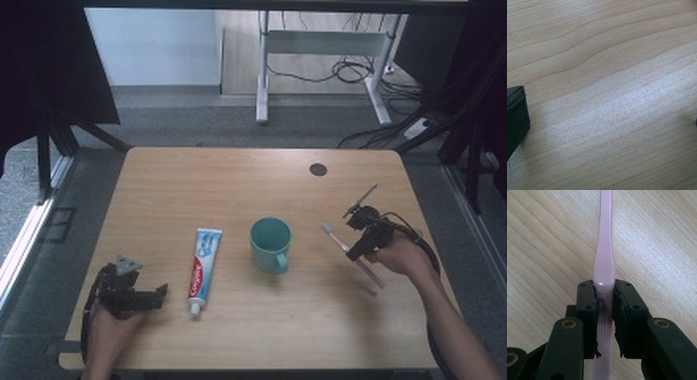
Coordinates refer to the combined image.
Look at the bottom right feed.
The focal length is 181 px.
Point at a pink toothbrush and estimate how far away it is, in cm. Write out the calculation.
Pixel: (604, 260)
Endpoints: (594, 284), (614, 284)
Size in the image = 614 − 594 = 20 px
Actual size ≈ 1.1 cm
Distance from the camera = focal length × actual size / size in the image = 181 × 1.1 / 20 = 10.0 cm
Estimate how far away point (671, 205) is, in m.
0.139
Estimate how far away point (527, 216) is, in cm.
15.0
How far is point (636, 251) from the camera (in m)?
0.145
